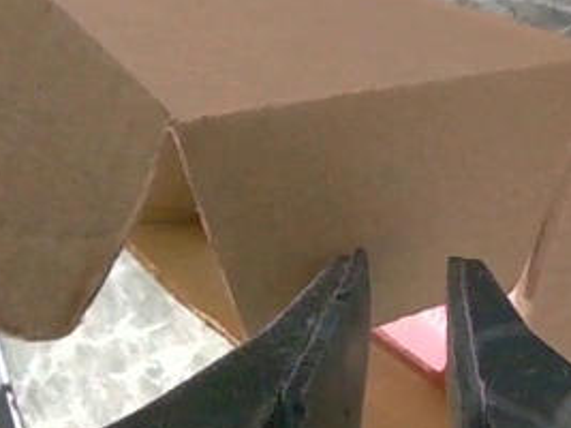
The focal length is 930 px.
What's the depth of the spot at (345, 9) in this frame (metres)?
The camera is 0.186 metres from the spot at (345, 9).
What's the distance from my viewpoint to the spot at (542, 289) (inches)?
Somewhere near 7.1 inches.
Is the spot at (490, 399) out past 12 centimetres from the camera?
no
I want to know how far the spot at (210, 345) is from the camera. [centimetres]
Approximately 36.1 centimetres.
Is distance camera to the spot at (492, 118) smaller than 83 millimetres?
no
